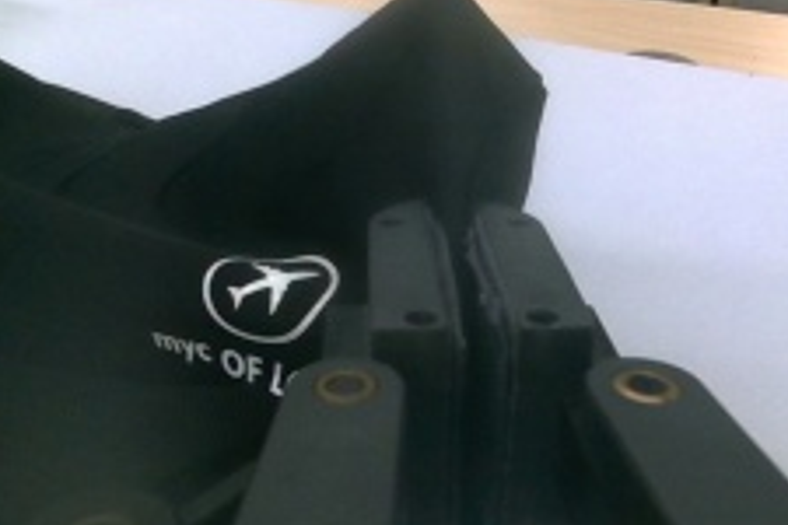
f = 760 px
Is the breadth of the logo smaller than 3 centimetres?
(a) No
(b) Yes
(b)
